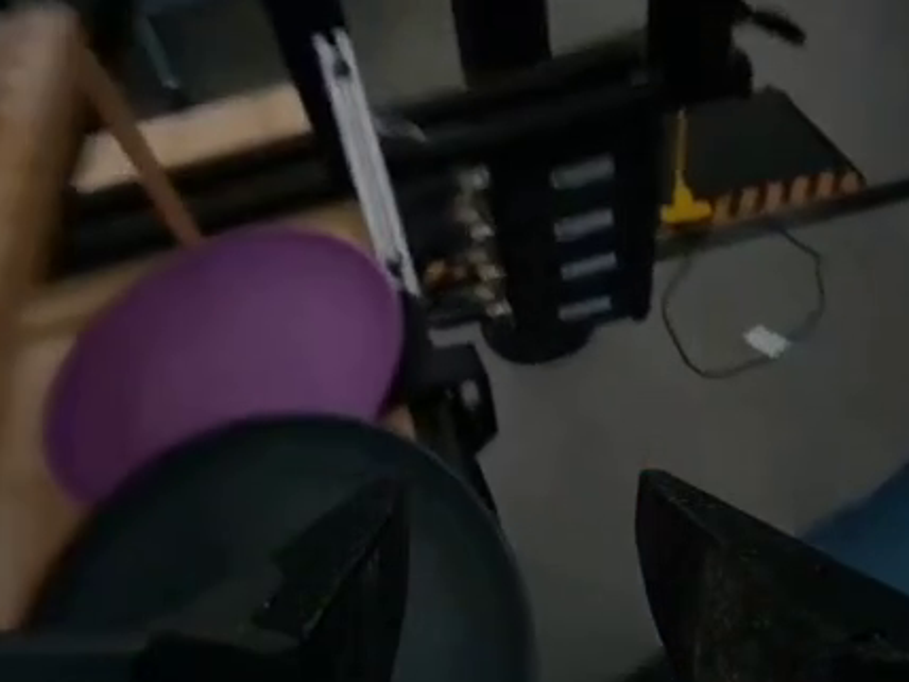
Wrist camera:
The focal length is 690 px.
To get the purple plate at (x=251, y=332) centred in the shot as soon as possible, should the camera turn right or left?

left

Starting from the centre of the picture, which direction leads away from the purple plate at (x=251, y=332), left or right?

right

